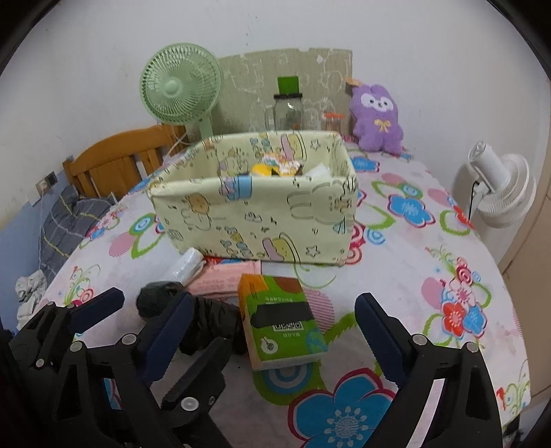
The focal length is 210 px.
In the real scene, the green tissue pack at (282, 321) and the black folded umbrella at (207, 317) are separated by 6 cm, point to point.
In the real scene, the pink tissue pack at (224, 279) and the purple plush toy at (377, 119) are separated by 49 cm, point to point.
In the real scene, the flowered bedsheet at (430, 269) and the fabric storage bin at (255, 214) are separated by 20 cm, point to point.
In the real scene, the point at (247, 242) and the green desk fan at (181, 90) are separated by 40 cm, point to point.
